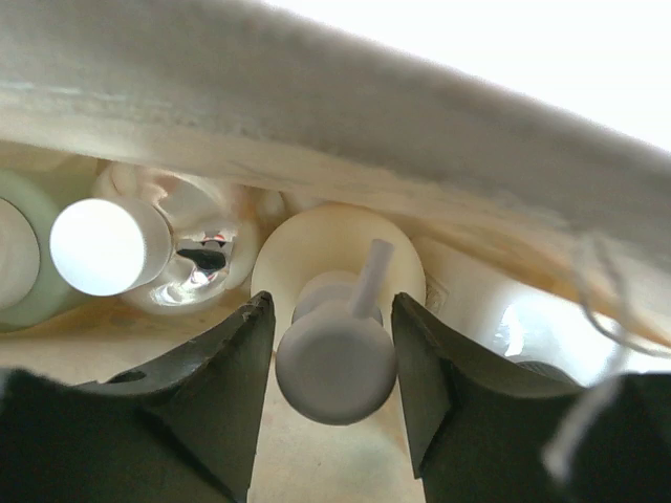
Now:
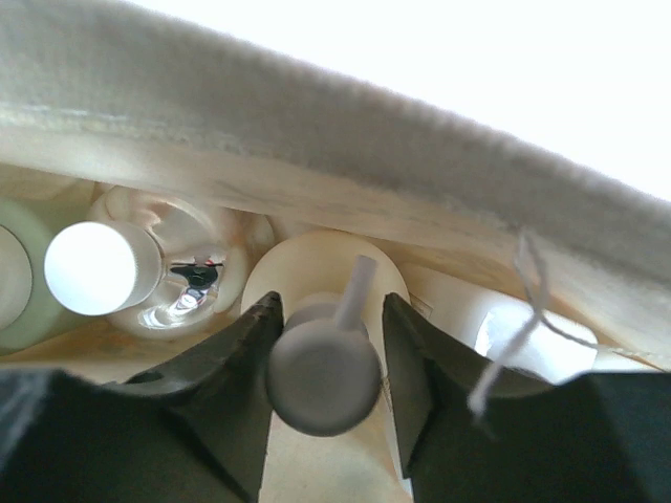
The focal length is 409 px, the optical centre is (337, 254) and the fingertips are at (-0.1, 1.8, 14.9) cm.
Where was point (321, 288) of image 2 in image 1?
[335, 267]
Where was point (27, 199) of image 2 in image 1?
[31, 171]
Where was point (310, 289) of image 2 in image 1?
[324, 267]
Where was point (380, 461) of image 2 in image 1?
[394, 440]
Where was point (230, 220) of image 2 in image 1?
[240, 193]
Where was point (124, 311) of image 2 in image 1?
[134, 290]
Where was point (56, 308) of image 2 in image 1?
[64, 286]
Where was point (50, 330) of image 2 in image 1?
[60, 306]
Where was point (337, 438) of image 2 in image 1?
[348, 425]
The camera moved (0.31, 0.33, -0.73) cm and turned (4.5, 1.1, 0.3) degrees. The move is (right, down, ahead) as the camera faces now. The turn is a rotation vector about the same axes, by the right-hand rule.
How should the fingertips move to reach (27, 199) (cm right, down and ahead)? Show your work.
Same point in image 1: (31, 171)
Lens distortion: small
Corrected for the turn = (31, 171) rotated by (-4.5, -1.1, -0.3) degrees = (22, 205)
Parallax in y = 205 - 199 = 6 px, too small to triangulate
Estimated depth ~ 17.4 cm
Right of the camera = (x - centre x) * depth / focal length = (27 - 337) * 17.4 / 409 = -13.2 cm
Down from the camera = (y - centre y) * depth / focal length = (199 - 254) * 17.4 / 409 = -2.3 cm
From the fingertips = (right, down, depth) - fingertips = (-13.2, -2.3, 17.4) - (-0.1, 1.8, 14.9) = (-13.1, -4.1, 2.5) cm
Is that point where the fingertips would close? no
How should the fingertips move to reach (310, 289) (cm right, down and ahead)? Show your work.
Same point in image 1: (324, 267)
Lens distortion: small
Corrected for the turn = (324, 267) rotated by (-4.5, -1.1, -0.3) degrees = (316, 299)
Parallax in y = 299 - 289 = 10 px
Pixels from centre = 299 - 254 = 45 px
Depth = (focal length * move down - pixels from centre * move ahead) / parallax = (409 * 0.33 - 45 * (-0.73)) / 10 = (134.97 - (-32.85)) / 10 = 167.82 / 10 = 16.8 cm
Right of the camera = (x - centre x) * depth / focal length = (310 - 337) * 16.8 / 409 = -1.1 cm
Down from the camera = (y - centre y) * depth / focal length = (289 - 254) * 16.8 / 409 = 1.4 cm
From the fingertips = (right, down, depth) - fingertips = (-1.1, 1.4, 16.8) - (-0.1, 1.8, 14.9) = (-1.0, -0.4, 1.9) cm
Is that point where the fingertips would close? maybe
